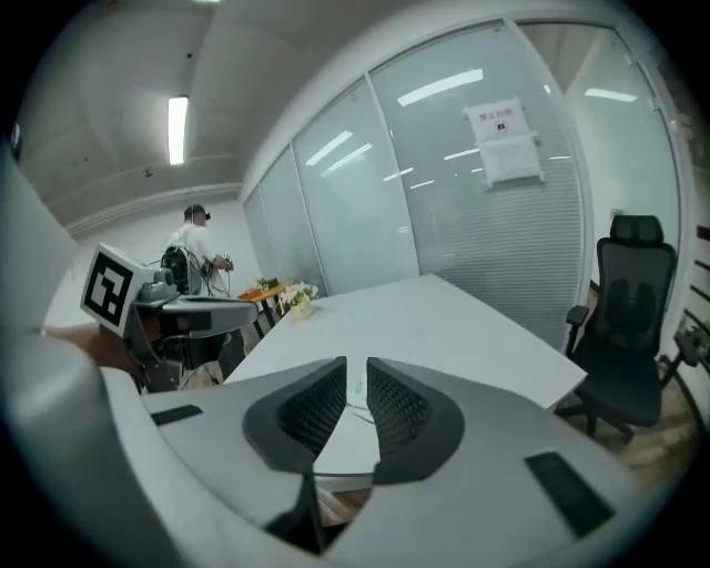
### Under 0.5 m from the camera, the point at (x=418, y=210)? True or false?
false

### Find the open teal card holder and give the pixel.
no open teal card holder in this image

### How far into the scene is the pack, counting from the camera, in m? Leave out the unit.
0.350

